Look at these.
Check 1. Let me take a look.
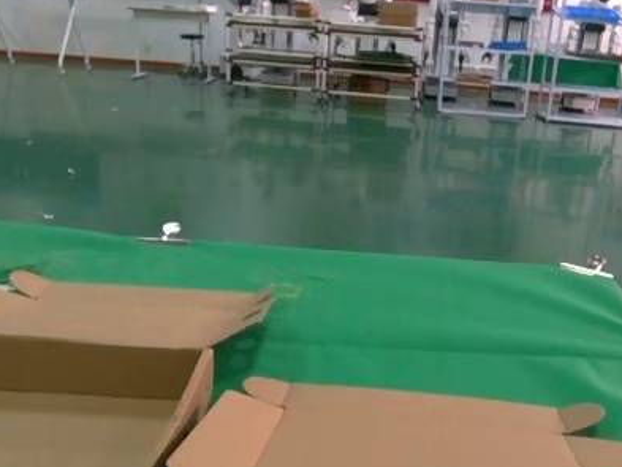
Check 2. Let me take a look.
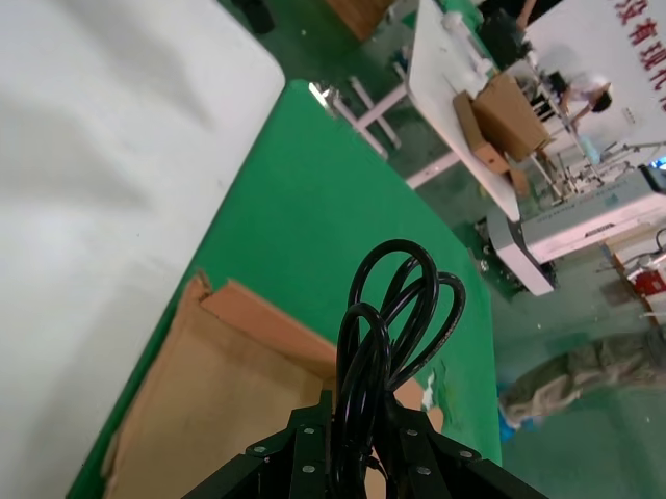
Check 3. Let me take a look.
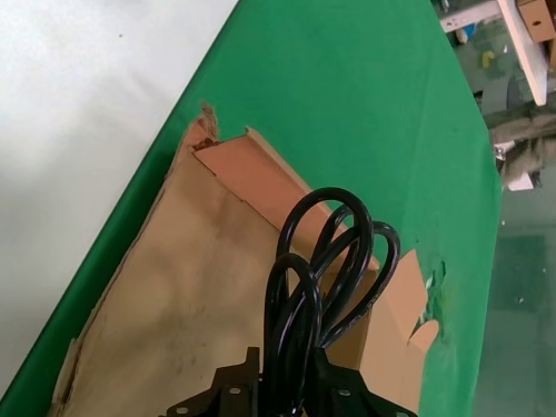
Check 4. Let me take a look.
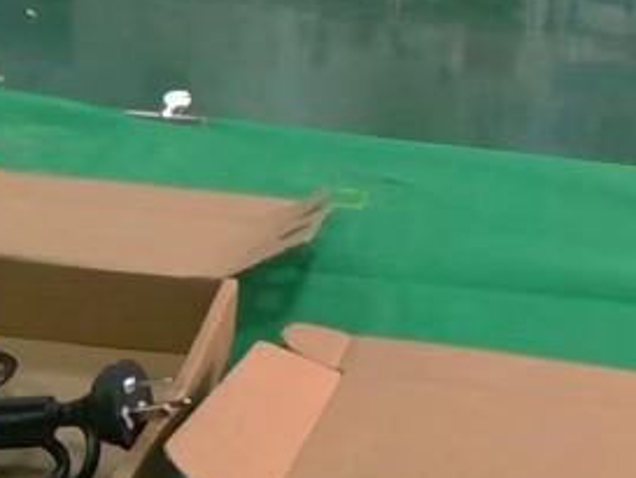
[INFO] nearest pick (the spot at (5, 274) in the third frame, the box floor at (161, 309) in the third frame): the spot at (5, 274) in the third frame
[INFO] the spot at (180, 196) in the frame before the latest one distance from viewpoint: 0.27 m
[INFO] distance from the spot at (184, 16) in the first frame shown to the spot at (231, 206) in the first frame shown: 3.79 m
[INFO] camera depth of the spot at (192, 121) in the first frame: 5.50 m
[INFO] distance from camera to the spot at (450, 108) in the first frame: 6.44 m
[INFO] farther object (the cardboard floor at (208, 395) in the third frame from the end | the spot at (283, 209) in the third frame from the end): the spot at (283, 209) in the third frame from the end
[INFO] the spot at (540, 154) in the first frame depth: 5.15 m
